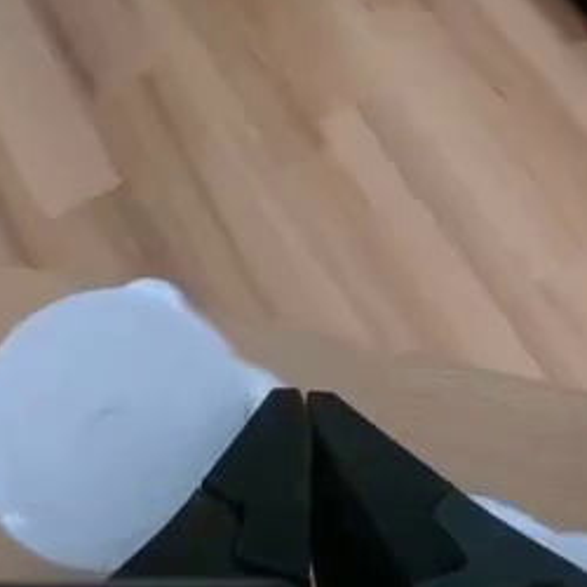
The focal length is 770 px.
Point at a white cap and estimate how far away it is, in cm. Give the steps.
Position in the image: (116, 400)
Opposite edges: (1, 522), (194, 314)
Size in the image = sqrt((194 - 1)^2 + (522 - 314)^2) = 284 px
Real size: about 3.8 cm
Depth = focal length * real size / size in the image = 770 * 3.8 / 284 = 10.3 cm
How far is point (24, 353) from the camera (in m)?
0.107
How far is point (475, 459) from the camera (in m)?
0.185
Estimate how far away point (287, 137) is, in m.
0.378
